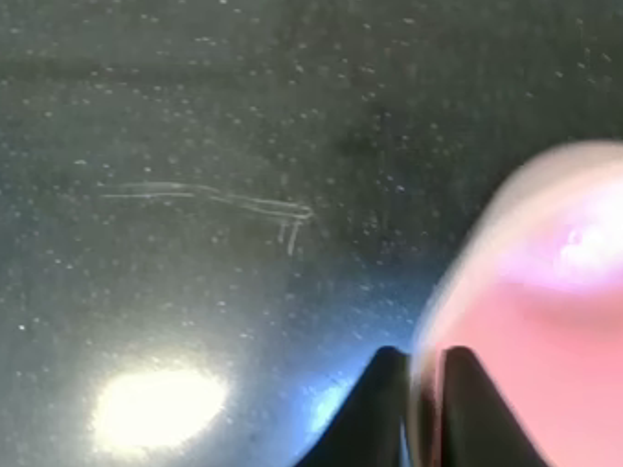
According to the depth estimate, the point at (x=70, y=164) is 16.8 centimetres from the camera.
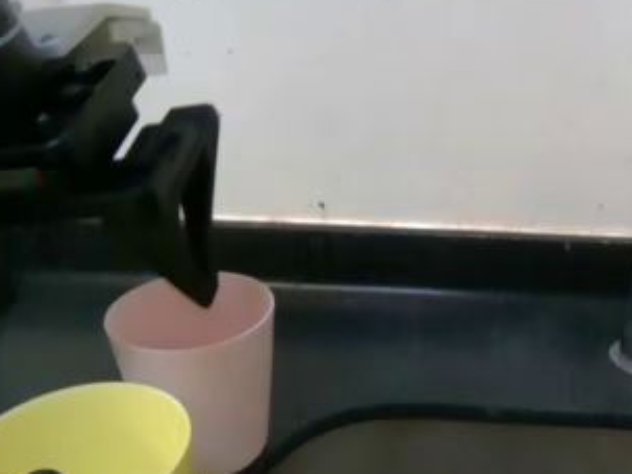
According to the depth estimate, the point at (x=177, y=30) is 49.7 centimetres from the camera.
